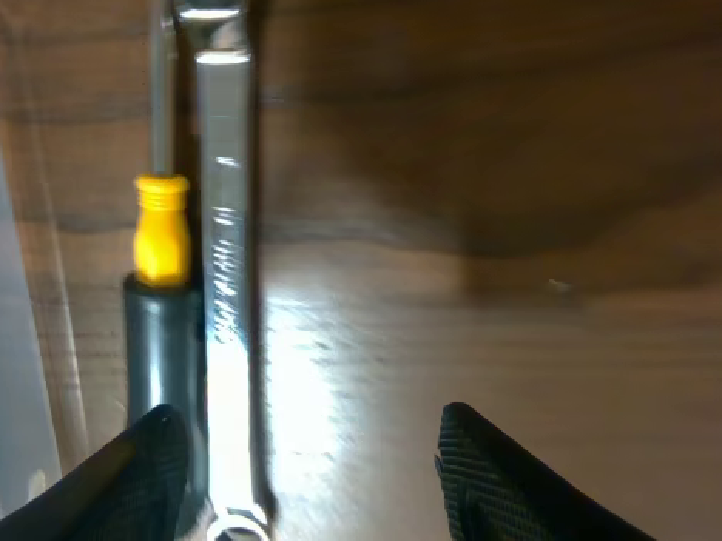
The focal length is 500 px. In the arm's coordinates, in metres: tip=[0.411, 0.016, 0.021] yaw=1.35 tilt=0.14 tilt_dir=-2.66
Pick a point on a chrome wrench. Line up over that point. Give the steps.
Chrome wrench: at (204, 17)
Spot straight below the gripper: (316, 356)
Gap right in the picture ≈ -0.024 m
Gap up in the picture ≈ 0.078 m
Picture right, in the arm's axes = (cos(yaw), sin(yaw)) = (cos(1.35), sin(1.35)) = (0.219, 0.976)
Picture up, in the arm's axes = (-sin(yaw), cos(yaw)) = (-0.976, 0.219)
Move = gap right × picture right + gap up × picture up = -0.024 × (0.219, 0.976) + 0.078 × (-0.976, 0.219) = (-0.081, -0.006) m
Goal = tip + move = (0.411, 0.016) + (-0.081, -0.006) = (0.330, 0.010) m
Length of the move = √((-0.081)² + (-0.006)²) = 0.081 m
Already lined up (within 0.02 m)? 0.081 ≥ 0.02, so no
